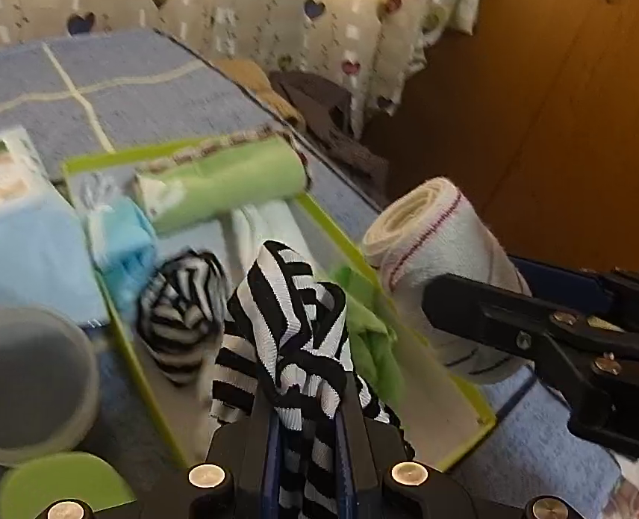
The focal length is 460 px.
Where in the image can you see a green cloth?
(372, 343)

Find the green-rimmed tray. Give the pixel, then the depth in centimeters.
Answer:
(476, 411), 23.6 centimeters

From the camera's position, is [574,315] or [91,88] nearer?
[574,315]

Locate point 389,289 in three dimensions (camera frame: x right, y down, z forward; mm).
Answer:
(24, 10, 159)

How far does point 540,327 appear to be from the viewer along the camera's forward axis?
12.0 cm

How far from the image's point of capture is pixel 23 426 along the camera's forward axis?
13.4cm

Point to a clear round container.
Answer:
[17,384]

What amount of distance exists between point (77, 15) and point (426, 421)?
0.67m

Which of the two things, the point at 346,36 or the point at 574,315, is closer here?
the point at 574,315

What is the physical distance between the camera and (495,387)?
11.18 inches

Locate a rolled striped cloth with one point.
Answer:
[181,314]

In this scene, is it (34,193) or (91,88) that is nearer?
(34,193)

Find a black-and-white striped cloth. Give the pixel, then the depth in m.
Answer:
[297,358], 0.108 m

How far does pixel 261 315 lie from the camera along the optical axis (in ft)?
0.38

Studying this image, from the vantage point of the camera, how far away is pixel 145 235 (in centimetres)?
22.5

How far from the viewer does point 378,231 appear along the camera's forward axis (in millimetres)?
166

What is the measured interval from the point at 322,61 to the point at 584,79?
56.1cm

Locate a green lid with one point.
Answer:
(58, 496)

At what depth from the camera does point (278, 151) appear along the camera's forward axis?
0.30 m

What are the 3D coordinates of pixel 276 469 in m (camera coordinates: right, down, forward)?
(-0.008, 0.043, 0.087)

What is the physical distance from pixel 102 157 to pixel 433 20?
0.84 m

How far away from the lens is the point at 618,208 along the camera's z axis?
790 millimetres

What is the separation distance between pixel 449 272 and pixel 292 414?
0.07 meters
